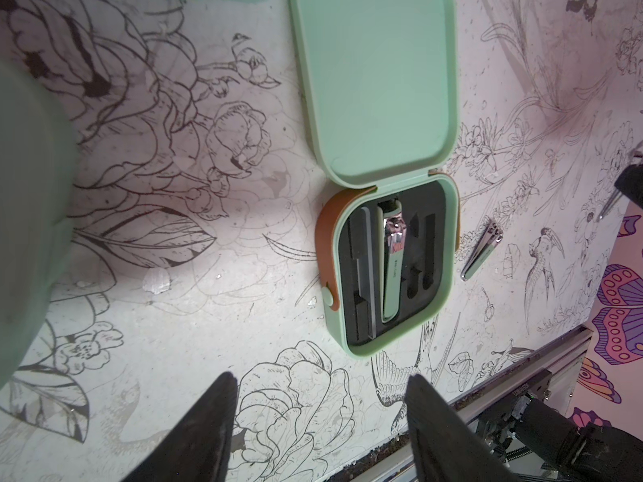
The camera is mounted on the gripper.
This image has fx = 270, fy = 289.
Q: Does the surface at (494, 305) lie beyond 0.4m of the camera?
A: no
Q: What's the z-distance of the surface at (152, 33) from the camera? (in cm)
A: 10.2cm
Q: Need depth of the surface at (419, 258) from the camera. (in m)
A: 0.197m
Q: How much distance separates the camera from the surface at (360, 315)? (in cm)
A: 18.0cm
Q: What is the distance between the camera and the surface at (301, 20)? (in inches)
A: 4.7in
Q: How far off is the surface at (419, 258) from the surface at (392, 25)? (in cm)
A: 13.7cm
